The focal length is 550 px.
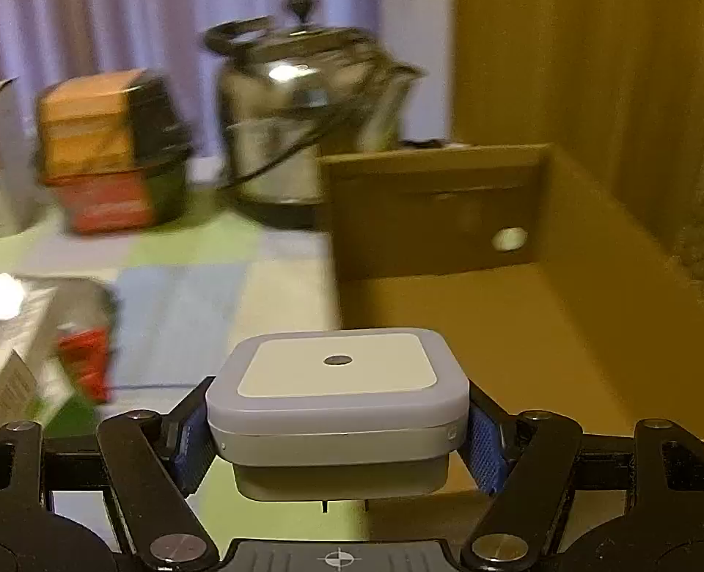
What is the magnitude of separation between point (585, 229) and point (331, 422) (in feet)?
1.22

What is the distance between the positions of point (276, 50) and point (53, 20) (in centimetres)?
124.5

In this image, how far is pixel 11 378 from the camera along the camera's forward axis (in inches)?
7.68

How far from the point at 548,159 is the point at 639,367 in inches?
8.17

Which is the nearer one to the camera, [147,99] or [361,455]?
[361,455]

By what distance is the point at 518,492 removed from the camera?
0.07 metres

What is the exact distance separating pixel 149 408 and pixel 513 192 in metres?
0.36

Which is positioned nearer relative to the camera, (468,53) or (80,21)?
(468,53)

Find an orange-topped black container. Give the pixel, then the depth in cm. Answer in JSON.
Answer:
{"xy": [113, 155], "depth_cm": 53.5}

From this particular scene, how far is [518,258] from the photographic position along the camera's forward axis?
52.5 cm

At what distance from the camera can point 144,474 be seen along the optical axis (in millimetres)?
71

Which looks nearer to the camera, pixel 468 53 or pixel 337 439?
pixel 337 439

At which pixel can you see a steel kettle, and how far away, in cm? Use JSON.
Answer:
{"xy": [303, 118], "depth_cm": 53.9}

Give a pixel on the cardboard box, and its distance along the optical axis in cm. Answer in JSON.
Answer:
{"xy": [560, 338], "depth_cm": 44.5}

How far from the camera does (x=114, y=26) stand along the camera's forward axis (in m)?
1.35

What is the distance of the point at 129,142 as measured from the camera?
533mm

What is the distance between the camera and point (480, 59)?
71.8cm

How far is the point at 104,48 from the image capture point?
1.37 metres

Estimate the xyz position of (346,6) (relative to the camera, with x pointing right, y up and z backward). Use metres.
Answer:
(-0.013, 0.774, -1.386)

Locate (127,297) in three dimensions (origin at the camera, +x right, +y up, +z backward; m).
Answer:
(-0.222, -0.013, -0.513)
